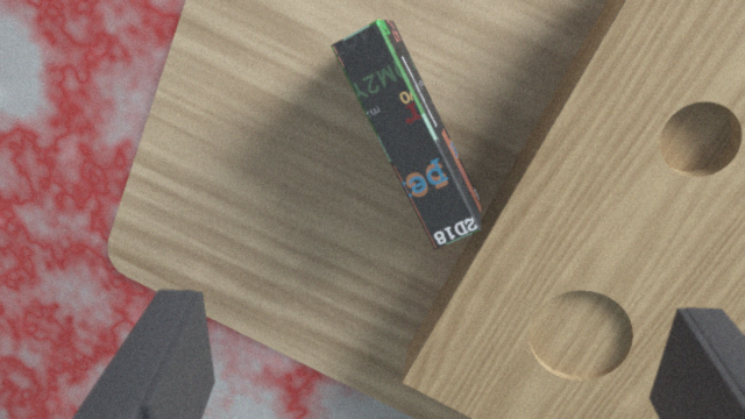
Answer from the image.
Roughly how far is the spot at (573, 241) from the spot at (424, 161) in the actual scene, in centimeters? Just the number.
6.5
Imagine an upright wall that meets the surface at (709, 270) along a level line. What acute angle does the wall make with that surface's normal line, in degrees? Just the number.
0
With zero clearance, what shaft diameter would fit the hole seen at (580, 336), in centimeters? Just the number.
3.9
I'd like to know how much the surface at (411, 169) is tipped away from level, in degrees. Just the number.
0
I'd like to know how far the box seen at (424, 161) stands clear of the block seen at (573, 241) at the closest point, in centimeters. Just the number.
0.5
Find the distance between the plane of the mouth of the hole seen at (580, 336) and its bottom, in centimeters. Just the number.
0.4
